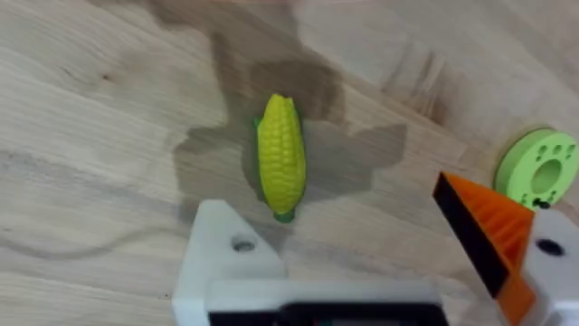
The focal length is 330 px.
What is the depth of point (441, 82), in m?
0.27
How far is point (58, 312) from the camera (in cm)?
24.8
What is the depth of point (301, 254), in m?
0.30
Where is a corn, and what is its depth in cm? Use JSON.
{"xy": [280, 140], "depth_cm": 21.9}
